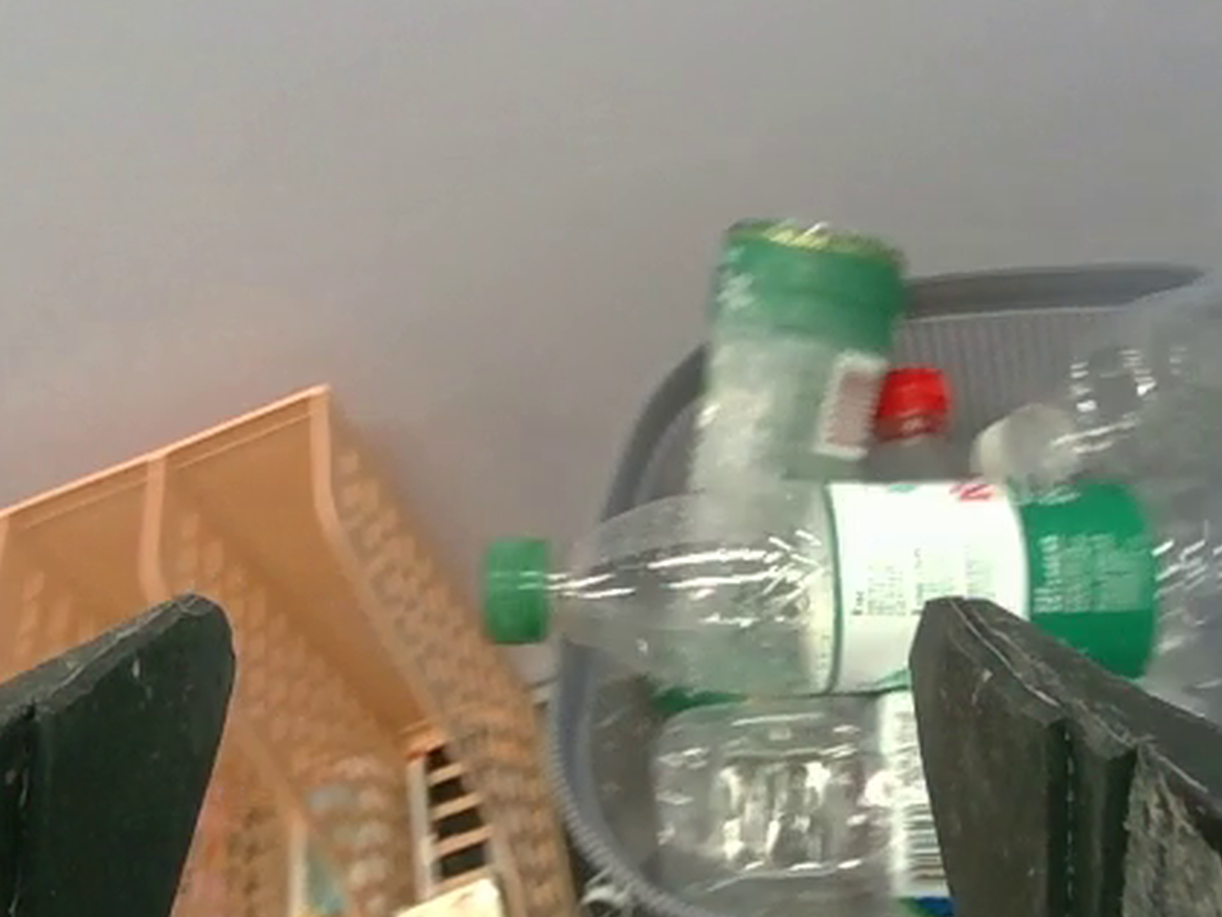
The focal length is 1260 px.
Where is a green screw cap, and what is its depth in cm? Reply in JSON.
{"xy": [521, 555], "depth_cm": 41.9}
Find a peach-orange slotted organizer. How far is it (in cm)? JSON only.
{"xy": [253, 517], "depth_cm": 61.2}
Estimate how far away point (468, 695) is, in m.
0.638
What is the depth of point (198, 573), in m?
0.583
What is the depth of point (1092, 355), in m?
0.455
